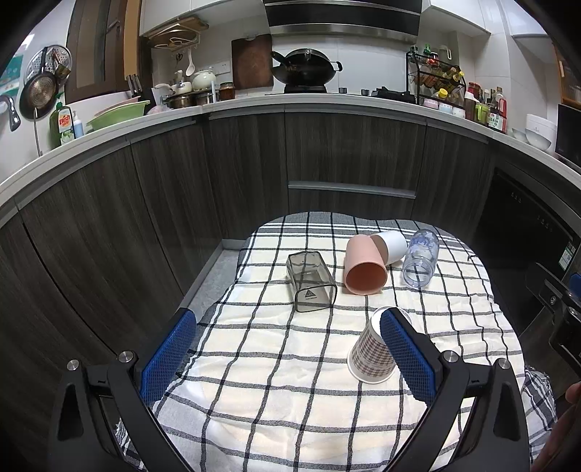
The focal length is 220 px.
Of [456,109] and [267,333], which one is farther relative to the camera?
[456,109]

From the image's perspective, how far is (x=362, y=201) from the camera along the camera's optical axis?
97.0cm

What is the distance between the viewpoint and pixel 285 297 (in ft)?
1.25

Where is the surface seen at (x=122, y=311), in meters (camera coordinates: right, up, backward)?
(-0.512, -0.203, -0.532)

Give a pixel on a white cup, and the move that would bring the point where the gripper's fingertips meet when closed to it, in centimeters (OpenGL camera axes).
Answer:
[391, 245], offset (19.9, 3.6, -26.6)

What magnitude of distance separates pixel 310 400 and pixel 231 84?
5.011 feet

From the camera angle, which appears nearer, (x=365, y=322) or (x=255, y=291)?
(x=365, y=322)

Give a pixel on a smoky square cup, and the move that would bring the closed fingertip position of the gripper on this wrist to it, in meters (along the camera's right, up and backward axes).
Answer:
(309,281), offset (0.034, -0.020, -0.208)

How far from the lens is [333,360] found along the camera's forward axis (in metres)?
0.28

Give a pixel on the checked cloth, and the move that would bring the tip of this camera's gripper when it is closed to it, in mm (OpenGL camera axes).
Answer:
[276,370], offset (-15, -134, -139)

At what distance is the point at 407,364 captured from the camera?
74 millimetres

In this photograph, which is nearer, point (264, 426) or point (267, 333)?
point (264, 426)

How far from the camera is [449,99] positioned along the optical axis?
0.81 meters

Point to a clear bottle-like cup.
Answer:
(420, 257)

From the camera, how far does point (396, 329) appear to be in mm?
88

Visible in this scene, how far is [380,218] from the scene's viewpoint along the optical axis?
1.00m

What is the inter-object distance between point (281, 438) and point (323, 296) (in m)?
0.24

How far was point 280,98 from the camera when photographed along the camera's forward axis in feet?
2.44

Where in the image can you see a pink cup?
[364, 269]

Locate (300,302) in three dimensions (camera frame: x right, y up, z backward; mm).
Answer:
(22, -95, -369)

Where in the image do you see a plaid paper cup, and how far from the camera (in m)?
[370,354], 0.225 m

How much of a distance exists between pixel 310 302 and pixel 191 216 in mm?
746

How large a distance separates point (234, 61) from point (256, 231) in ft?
4.34
